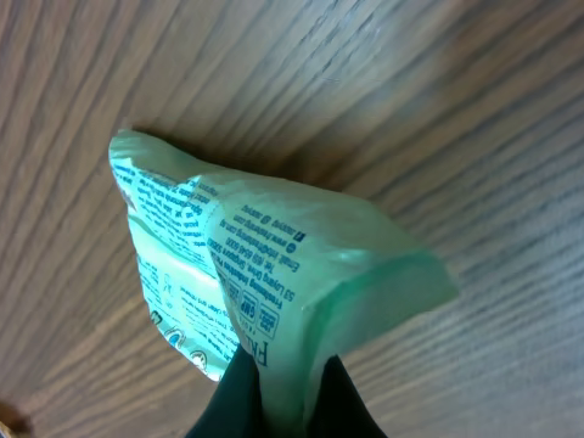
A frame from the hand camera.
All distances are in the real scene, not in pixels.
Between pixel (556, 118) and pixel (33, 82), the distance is 0.178 m.
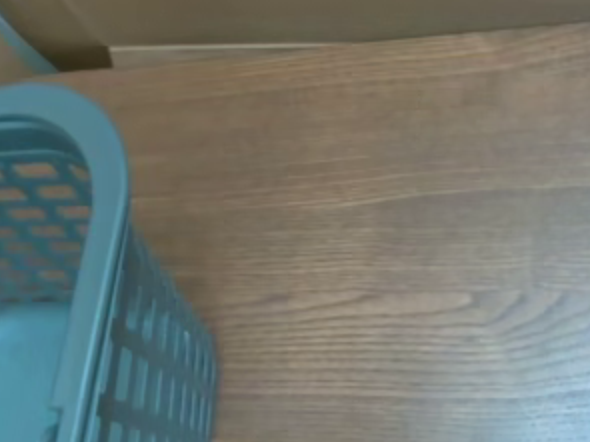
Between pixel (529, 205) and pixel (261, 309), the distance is 0.236 m.
